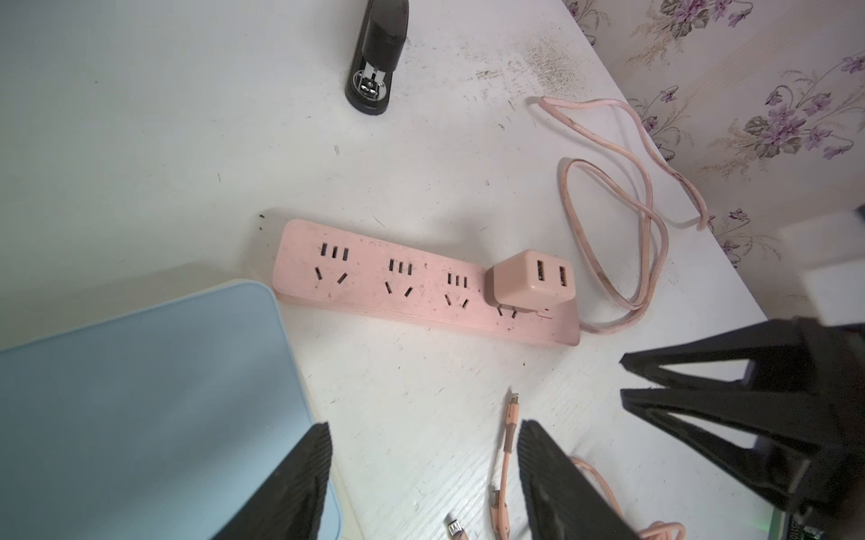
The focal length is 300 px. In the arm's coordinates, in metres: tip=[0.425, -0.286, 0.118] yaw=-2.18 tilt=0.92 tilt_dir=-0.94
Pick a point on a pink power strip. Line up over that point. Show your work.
Pink power strip: pixel (338, 271)
Where the gripper would land: (360, 418)
Offset right in the image ≈ -0.025 m
Offset up in the image ≈ 0.076 m
Image right, in the arm's axes = (cos(yaw), sin(yaw)) = (cos(-2.18), sin(-2.18)) = (-0.572, -0.820)
Image up, in the arm's axes = (-sin(yaw), cos(yaw)) = (0.820, -0.572)
Move = offset right * image right + offset up * image up = -0.025 * (-0.572, -0.820) + 0.076 * (0.820, -0.572) = (0.077, -0.023) m
New position = tip + move = (0.425, -0.286) + (0.077, -0.023) = (0.502, -0.309) m
Distance to move = sqrt(0.077^2 + (-0.023)^2) = 0.080 m
Already lined up (within 0.02 m)? 0.080 >= 0.02, so no
